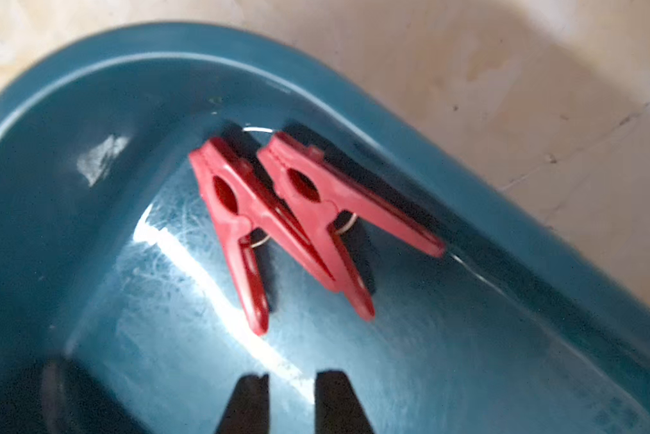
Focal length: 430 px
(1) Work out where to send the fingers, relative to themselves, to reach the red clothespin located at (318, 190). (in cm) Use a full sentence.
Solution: The displacement from the fingertips to the red clothespin located at (318, 190) in the end-effector frame is 0.9 cm to the right, 2.8 cm up and 4.2 cm forward.
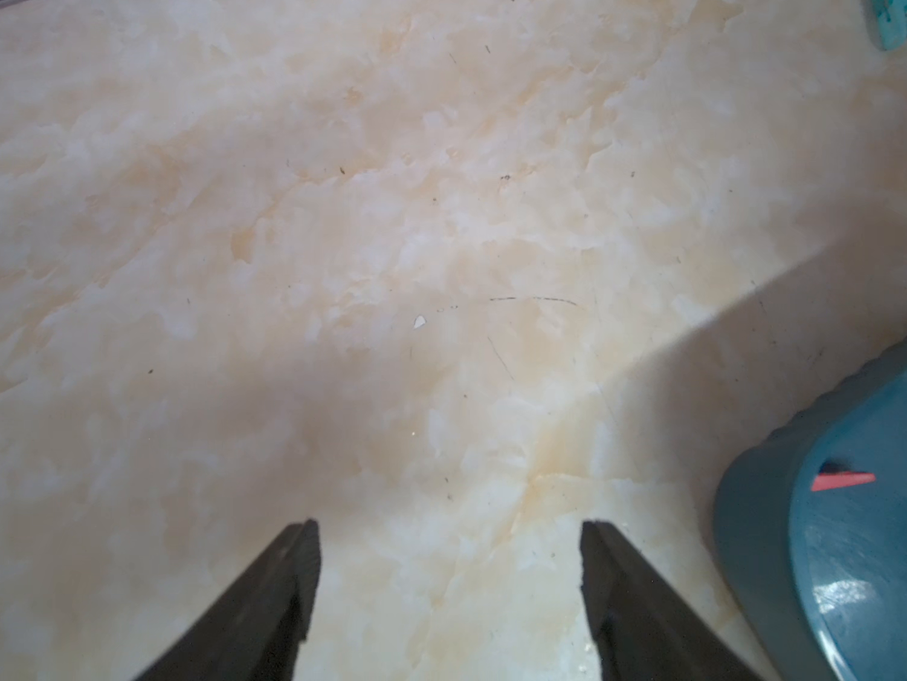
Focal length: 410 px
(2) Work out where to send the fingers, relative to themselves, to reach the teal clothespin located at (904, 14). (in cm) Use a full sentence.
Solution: The displacement from the fingertips to the teal clothespin located at (904, 14) in the end-effector frame is 31.0 cm to the right, 13.3 cm up and 26.6 cm forward.
